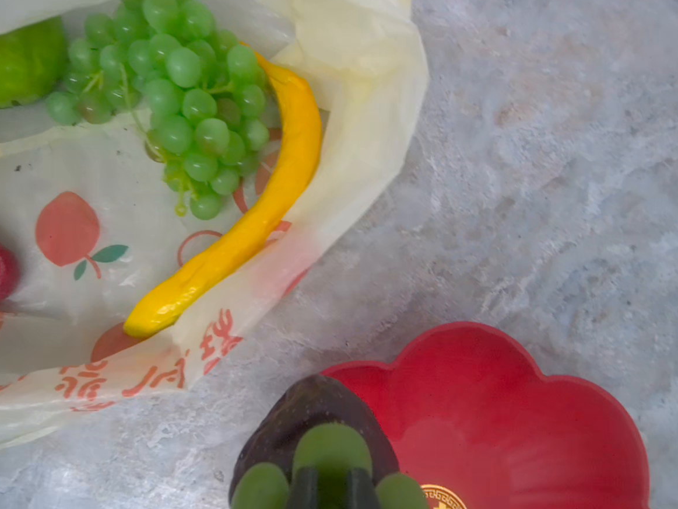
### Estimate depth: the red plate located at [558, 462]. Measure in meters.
0.243 meters

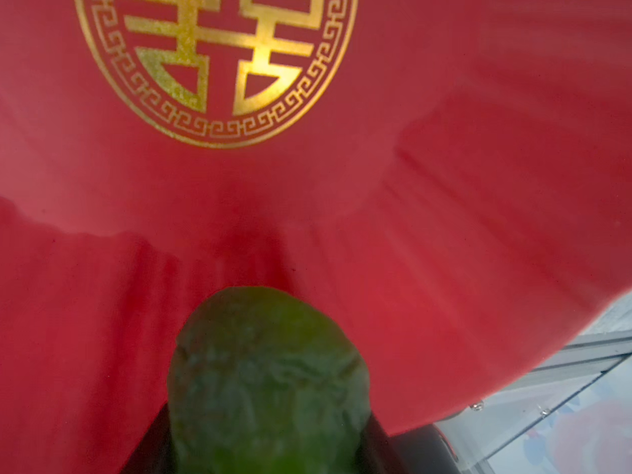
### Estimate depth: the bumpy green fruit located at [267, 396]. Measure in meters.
0.070 meters

